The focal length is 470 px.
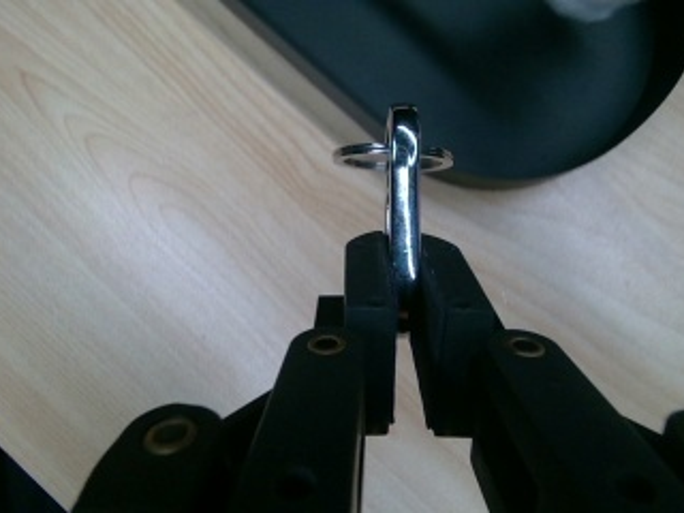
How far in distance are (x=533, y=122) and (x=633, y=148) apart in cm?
4.9

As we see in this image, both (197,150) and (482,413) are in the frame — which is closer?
(482,413)

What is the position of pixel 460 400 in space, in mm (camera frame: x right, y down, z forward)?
(20, 25, 79)

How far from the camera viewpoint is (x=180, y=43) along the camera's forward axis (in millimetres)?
228

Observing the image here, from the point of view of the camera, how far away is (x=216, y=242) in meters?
0.224

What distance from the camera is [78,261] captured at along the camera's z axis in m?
0.228

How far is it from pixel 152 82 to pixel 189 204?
0.205 ft

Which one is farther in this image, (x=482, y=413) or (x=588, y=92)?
(x=588, y=92)

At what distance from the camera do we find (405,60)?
0.721 ft

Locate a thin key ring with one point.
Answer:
(368, 154)

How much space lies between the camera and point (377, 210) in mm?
219

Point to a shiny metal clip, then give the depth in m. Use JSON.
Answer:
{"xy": [400, 182], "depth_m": 0.091}

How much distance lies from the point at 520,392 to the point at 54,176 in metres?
0.242

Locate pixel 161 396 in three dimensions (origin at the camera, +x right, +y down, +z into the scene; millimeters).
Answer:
(-85, 66, 223)

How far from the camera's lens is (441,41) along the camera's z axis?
21.9 cm

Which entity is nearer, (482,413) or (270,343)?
(482,413)

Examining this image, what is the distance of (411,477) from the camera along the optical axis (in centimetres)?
21.4

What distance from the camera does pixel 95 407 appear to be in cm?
22.5
